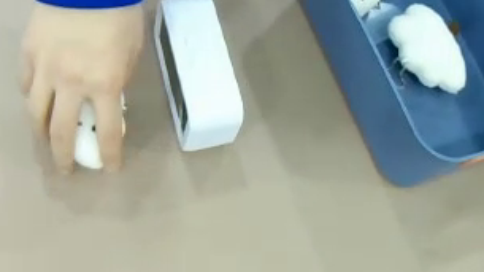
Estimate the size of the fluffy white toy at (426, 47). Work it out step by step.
Actual size ≈ 10.0 cm
Edges: (408, 10), (449, 93)
Apparent size = √((449 - 408)² + (93 - 10)²) = 93 px
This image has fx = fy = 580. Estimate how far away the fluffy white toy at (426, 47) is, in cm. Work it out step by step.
Depth = focal length · actual size / apparent size = 580 · 10.0 / 93 = 62.4 cm
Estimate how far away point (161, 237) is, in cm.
48.2
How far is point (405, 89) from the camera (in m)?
0.62
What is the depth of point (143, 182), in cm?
49.5
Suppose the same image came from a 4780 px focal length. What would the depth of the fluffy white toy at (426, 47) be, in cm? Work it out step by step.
Depth = focal length · actual size / apparent size = 4780 · 10.0 / 93 = 514.0 cm
